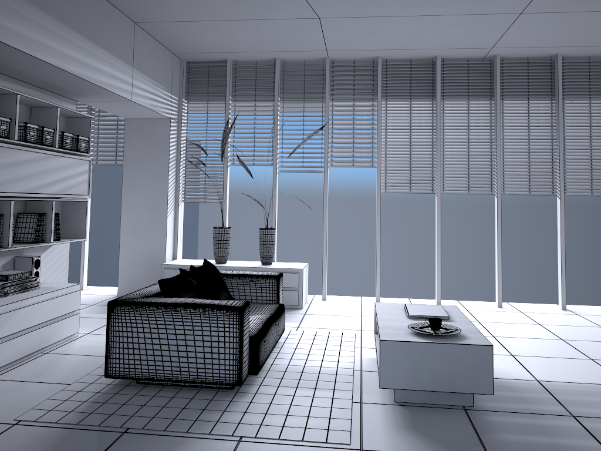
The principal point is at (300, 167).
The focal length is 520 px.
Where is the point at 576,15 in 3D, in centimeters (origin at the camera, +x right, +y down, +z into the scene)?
(268, -148, 502)

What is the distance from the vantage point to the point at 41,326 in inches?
158

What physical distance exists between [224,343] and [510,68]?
16.5 ft

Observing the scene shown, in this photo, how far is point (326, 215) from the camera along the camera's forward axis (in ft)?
21.2

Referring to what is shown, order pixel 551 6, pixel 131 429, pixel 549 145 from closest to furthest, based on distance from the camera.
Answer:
pixel 131 429 < pixel 551 6 < pixel 549 145

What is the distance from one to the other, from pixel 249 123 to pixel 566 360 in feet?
14.5

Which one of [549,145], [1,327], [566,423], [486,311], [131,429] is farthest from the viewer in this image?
[549,145]

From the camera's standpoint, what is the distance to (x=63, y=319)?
425 cm

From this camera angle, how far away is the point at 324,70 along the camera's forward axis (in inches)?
263

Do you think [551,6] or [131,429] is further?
[551,6]

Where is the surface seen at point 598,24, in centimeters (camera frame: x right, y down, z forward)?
(303, -146, 525)

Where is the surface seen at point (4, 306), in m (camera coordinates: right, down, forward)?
(-2.05, 0.96, 3.58)

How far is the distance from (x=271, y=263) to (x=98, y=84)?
9.28 feet

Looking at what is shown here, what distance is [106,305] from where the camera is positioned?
5.86 m

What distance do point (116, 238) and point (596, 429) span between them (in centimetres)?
1359

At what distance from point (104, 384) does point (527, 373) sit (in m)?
2.92

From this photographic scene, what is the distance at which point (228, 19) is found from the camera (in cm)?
531

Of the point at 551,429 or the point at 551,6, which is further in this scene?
the point at 551,6

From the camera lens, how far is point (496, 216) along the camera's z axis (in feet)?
20.5

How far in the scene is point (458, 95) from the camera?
21.4 ft

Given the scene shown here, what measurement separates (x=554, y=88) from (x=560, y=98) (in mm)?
211

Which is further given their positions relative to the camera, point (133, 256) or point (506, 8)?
point (133, 256)

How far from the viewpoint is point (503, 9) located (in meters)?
4.89
